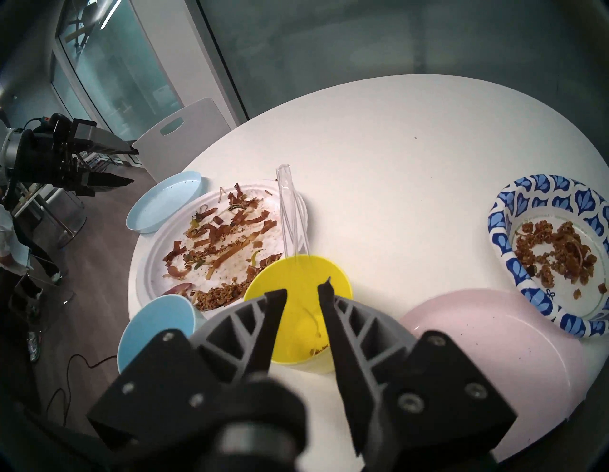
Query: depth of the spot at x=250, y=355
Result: 2.8 inches
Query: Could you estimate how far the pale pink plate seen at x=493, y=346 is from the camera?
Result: 6.1 inches
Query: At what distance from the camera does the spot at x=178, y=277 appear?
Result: 12.0 inches
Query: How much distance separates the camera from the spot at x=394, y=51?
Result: 27.4 inches
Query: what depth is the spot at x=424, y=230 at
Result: 10.0 inches
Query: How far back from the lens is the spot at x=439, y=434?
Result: 1.5 inches
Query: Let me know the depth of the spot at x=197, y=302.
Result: 10.3 inches
